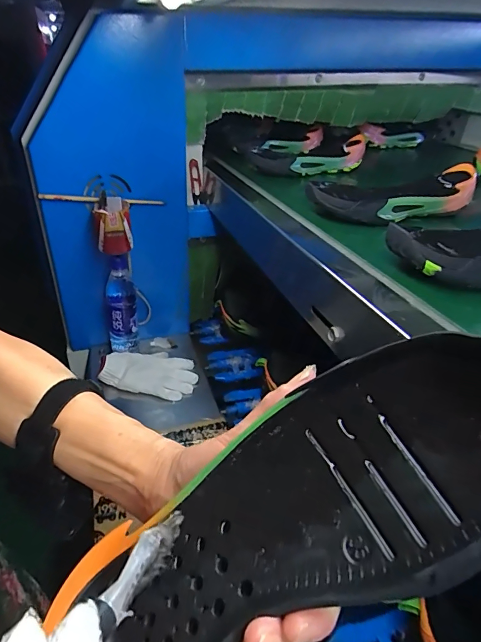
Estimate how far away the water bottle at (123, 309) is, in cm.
85.5
